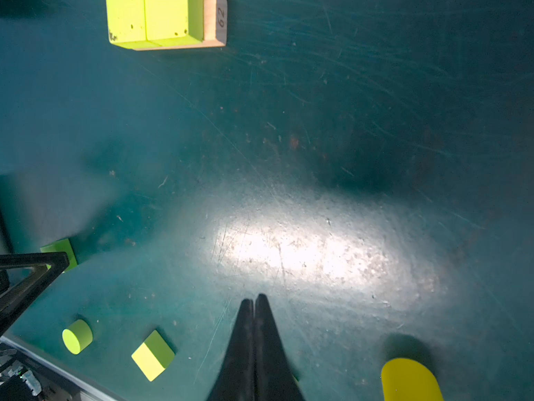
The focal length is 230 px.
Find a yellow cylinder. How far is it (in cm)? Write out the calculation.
Pixel: (76, 335)
Edges: (69, 326), (85, 347)
Apparent size = sqrt((85 - 69)^2 + (347 - 326)^2) = 26 px
Physical size ≈ 2.9 cm
Distance = focal length * physical size / apparent size = 230 * 2.9 / 26 = 25.7 cm
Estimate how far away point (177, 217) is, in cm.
19.1
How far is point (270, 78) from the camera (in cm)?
14.2
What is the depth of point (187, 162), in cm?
17.7
